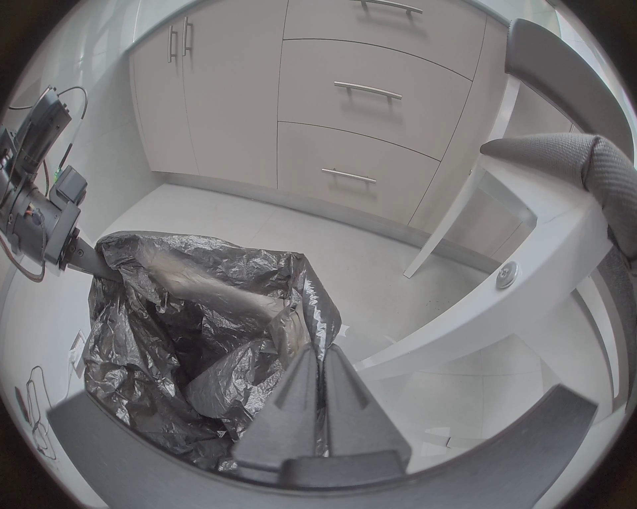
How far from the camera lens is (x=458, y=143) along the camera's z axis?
30.4 cm

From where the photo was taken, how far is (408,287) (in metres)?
0.496

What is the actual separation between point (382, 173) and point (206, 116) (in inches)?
23.38

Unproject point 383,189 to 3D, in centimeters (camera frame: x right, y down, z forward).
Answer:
(19.1, -19.0, 46.3)

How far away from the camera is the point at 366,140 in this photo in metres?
0.382

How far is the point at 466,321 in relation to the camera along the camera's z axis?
0.076 m

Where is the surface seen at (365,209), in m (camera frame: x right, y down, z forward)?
(0.153, -0.144, 0.528)

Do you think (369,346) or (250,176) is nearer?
(369,346)

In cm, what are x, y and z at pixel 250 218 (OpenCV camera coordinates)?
(-25.6, -13.5, 61.9)

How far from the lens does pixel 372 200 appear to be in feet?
1.646

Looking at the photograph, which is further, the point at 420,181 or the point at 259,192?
the point at 259,192

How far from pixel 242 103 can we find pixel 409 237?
72.1cm

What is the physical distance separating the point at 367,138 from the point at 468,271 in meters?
0.662

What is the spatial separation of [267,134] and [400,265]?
59.3 cm

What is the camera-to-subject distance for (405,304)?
1.496 ft

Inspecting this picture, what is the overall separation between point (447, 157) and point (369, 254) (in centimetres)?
37.4

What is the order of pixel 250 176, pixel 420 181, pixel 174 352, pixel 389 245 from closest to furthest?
1. pixel 174 352
2. pixel 420 181
3. pixel 250 176
4. pixel 389 245

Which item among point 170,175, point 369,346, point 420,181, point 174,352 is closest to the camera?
point 174,352

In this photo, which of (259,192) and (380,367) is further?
(259,192)

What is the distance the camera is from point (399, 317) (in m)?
0.427

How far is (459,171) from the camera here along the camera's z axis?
0.349 meters

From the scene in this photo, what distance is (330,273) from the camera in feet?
1.641

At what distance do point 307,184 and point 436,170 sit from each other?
37.9 centimetres
